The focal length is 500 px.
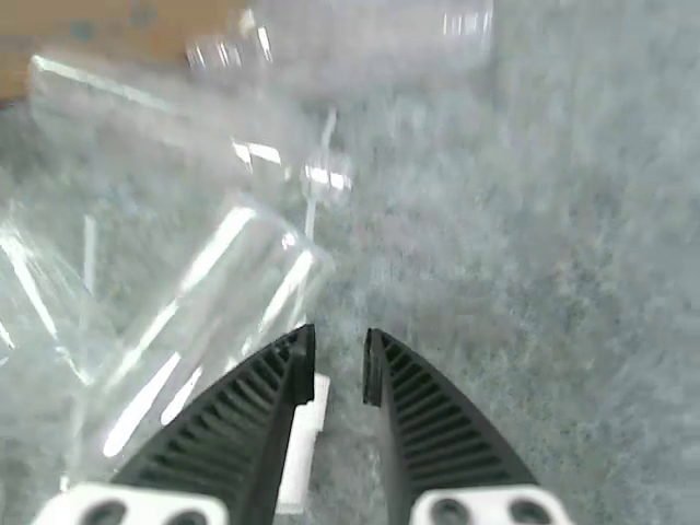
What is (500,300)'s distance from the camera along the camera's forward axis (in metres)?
0.177

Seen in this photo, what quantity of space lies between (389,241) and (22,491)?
0.159 metres

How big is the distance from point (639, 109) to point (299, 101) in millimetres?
132

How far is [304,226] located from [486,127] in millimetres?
81

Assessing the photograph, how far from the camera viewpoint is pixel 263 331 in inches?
7.20

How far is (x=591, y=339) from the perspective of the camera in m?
0.170

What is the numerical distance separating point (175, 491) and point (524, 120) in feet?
0.573

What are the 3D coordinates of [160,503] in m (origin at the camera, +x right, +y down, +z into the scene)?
(-0.027, 0.036, 0.073)

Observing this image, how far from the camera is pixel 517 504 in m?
0.074

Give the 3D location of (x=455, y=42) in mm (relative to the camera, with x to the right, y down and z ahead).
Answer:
(45, -89, 204)

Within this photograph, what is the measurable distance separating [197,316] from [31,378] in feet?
0.216

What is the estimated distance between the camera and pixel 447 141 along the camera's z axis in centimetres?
19.4

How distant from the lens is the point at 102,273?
0.638ft

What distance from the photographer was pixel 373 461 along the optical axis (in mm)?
169

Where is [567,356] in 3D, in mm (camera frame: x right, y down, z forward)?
(75, 33, 170)

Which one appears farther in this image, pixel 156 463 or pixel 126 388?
pixel 126 388

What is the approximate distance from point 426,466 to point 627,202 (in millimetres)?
142

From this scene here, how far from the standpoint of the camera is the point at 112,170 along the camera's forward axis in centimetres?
20.5

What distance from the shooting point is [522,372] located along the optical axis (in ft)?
0.556

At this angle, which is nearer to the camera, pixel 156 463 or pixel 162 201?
pixel 156 463

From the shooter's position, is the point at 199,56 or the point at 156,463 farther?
the point at 199,56
